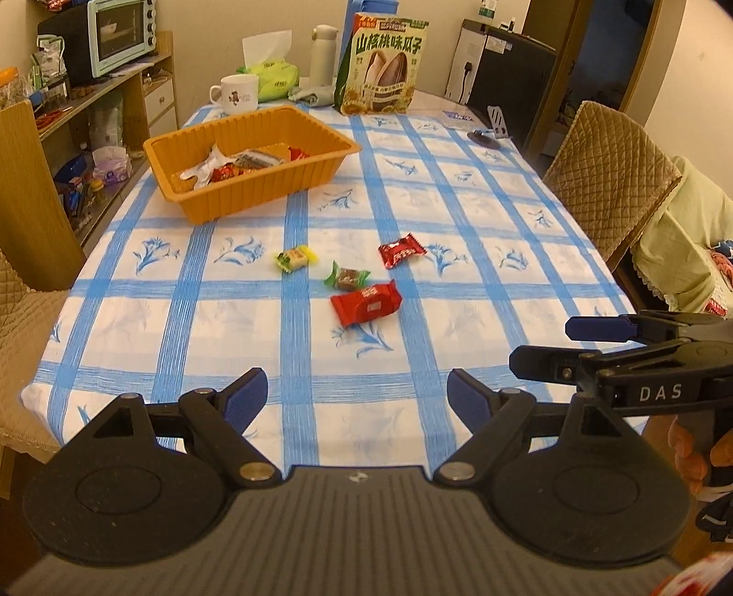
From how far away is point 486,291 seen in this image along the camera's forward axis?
392 millimetres

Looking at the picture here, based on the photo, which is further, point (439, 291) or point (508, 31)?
point (508, 31)

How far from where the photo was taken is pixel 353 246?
408 millimetres

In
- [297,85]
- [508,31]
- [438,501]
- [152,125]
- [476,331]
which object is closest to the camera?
[438,501]

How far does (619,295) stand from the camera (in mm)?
435

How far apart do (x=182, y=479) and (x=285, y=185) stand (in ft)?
1.41

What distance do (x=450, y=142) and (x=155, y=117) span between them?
1162mm

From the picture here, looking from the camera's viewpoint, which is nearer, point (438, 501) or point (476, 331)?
point (438, 501)

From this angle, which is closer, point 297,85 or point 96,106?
point 297,85

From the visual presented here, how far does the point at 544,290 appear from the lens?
0.41m

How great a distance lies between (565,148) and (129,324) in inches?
49.64

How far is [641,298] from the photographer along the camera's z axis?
155.6 cm

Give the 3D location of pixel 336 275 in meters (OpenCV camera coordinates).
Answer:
(-0.022, -0.015, 0.354)

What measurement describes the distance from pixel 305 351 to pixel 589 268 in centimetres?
46.6

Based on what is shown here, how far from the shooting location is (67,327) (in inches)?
10.65

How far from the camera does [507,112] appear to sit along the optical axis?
1.08 metres

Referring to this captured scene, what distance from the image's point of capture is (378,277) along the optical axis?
0.38m

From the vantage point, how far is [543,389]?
1.019 feet

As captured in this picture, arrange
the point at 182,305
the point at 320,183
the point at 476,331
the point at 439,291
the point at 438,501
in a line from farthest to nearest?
the point at 320,183, the point at 439,291, the point at 476,331, the point at 182,305, the point at 438,501

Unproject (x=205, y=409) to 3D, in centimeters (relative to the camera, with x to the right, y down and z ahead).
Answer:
(-4.1, 3.2, 8.1)

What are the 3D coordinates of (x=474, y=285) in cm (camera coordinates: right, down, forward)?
(14.2, -0.6, 39.7)

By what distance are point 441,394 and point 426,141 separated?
1.823 ft

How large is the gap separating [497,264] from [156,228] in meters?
0.45
